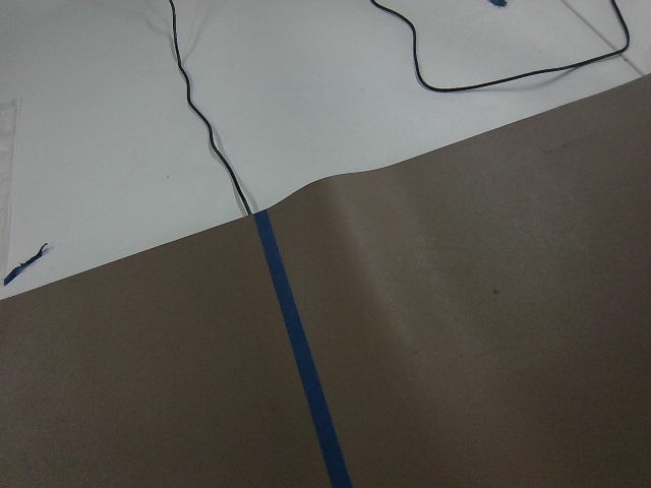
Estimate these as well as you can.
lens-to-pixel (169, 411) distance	27.7 centimeters
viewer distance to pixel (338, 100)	53.6 centimeters
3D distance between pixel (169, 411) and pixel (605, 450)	23.4 centimeters
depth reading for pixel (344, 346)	27.9 centimeters
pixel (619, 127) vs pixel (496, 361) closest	Pixel (496, 361)
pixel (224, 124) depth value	54.3 centimeters
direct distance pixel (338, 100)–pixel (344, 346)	34.1 centimeters
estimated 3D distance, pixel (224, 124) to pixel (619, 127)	39.1 centimeters
